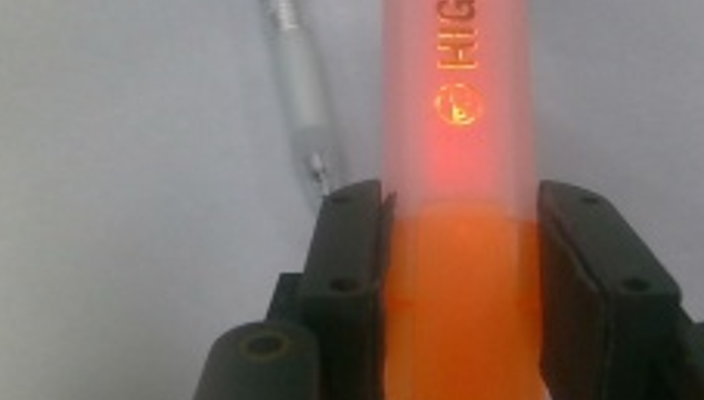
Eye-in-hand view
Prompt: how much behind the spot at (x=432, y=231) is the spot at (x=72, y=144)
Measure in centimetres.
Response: 10.6 cm

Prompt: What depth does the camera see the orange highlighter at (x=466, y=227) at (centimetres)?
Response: 8.2 cm

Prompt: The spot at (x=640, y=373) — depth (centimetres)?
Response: 7.0 cm

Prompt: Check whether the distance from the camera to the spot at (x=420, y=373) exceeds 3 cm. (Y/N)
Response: Y

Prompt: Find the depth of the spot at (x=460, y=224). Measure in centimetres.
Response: 8.2 cm

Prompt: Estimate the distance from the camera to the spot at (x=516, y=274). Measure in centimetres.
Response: 8.1 cm

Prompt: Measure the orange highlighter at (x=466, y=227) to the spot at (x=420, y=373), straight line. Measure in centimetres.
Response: 1.8 cm

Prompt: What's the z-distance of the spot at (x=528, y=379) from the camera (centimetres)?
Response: 7.8 cm

